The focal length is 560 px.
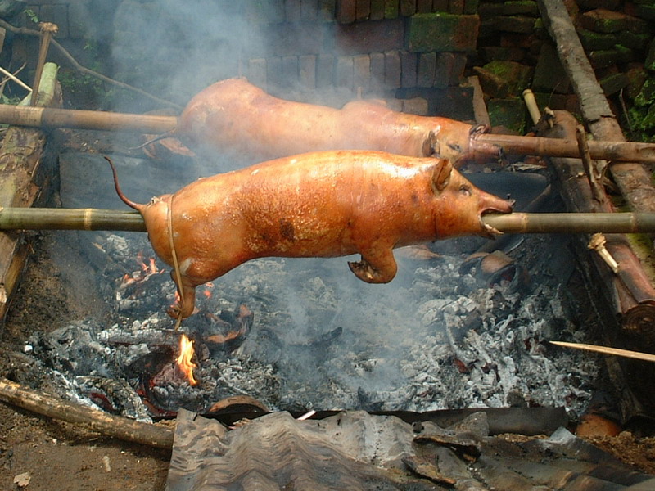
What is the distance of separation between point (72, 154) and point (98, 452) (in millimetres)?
3455

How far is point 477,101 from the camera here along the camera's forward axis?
6855mm

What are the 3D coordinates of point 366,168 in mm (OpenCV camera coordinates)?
(238, -468, 3426)

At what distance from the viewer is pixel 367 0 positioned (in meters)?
6.11

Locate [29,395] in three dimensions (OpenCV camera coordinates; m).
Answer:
(-1.91, 0.96, 3.59)

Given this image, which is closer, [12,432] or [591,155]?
[12,432]

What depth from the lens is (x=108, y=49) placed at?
7.29 meters

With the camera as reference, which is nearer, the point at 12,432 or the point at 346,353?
the point at 12,432

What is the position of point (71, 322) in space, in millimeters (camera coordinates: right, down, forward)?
(-2204, 659, 4828)

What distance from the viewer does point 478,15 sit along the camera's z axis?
6633mm

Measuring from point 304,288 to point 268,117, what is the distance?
175cm

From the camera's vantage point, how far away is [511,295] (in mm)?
5398

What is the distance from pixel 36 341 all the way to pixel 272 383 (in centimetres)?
190

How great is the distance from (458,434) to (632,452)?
1.34 m

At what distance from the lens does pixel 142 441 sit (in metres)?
3.28

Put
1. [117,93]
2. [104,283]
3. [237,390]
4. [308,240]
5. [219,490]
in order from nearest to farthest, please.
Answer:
1. [219,490]
2. [308,240]
3. [237,390]
4. [104,283]
5. [117,93]

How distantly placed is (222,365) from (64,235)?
200 cm

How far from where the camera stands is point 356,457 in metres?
2.86

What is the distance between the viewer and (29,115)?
5.00 meters

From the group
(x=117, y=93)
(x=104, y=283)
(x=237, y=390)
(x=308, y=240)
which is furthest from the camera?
(x=117, y=93)

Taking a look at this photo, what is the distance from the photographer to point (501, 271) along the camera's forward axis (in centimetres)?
550

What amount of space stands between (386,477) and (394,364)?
2.20 metres

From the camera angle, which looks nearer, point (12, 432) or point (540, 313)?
point (12, 432)
